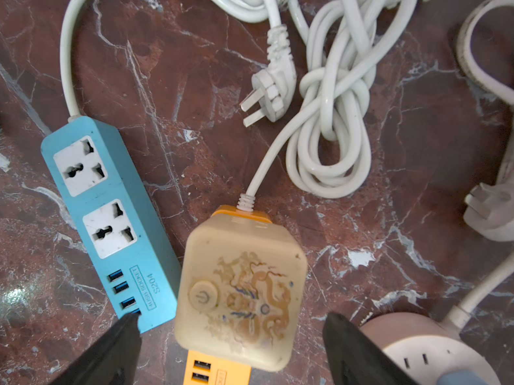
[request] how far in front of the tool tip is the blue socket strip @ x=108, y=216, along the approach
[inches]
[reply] 3.1 inches
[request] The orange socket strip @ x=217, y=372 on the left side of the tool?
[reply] Yes
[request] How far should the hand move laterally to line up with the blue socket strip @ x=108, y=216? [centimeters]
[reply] Left 9.5 centimeters
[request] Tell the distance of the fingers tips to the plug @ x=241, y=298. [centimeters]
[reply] 1.0 centimeters
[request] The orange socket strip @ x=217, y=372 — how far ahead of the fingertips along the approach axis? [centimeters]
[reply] 3.2 centimeters
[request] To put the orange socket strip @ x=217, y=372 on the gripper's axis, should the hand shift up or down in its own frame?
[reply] Down
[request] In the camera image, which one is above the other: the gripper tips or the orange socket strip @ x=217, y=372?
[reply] The gripper tips
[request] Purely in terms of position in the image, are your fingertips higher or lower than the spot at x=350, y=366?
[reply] Higher
